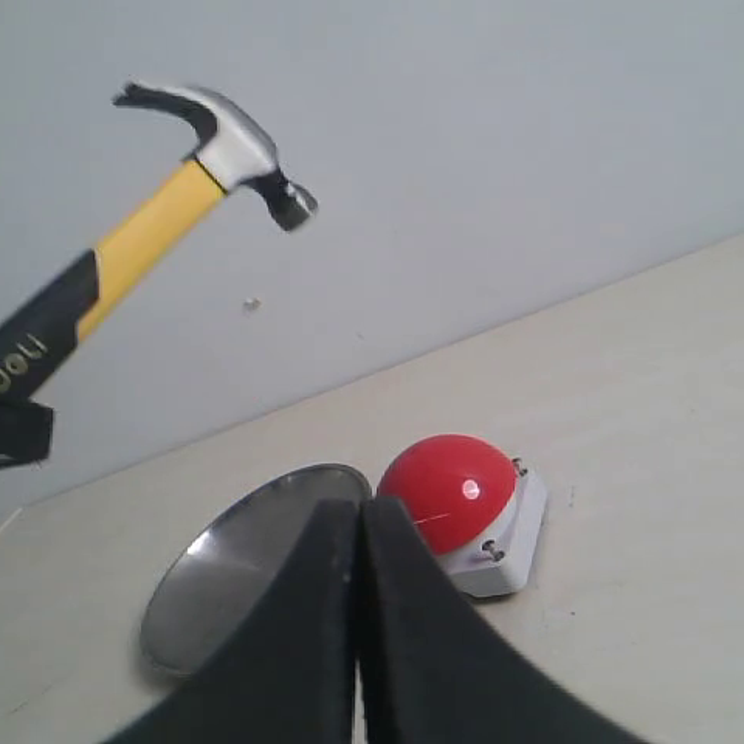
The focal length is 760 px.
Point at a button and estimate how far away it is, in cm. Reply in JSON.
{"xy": [450, 487], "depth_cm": 42.2}
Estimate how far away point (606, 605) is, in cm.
38.3
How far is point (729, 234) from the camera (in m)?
0.62
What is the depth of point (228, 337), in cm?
78.5
